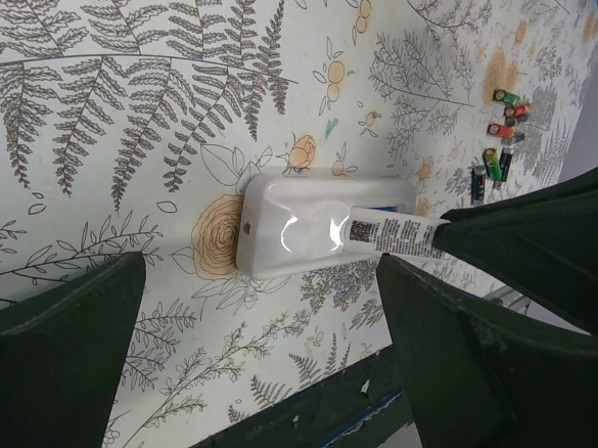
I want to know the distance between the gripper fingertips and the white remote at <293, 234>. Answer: The white remote at <293, 234> sits 3.4 centimeters from the gripper's fingertips.
